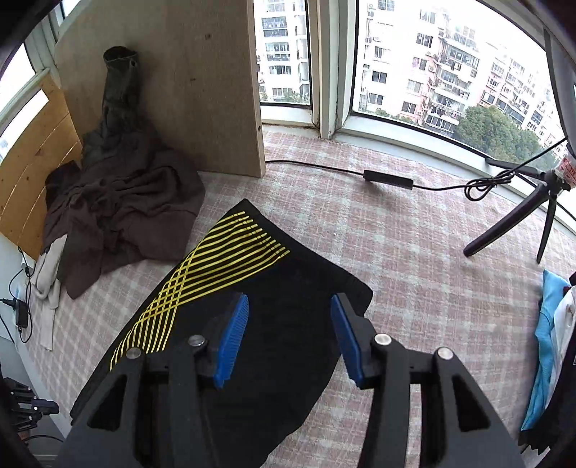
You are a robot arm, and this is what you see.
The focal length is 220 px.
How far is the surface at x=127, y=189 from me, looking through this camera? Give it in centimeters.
approx. 23.2 cm
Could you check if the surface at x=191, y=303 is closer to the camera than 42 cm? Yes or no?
yes
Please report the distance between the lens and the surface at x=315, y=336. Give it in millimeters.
approx. 190 mm
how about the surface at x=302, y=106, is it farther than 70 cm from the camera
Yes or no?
no
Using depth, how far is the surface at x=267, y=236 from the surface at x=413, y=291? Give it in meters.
approx. 0.168 m
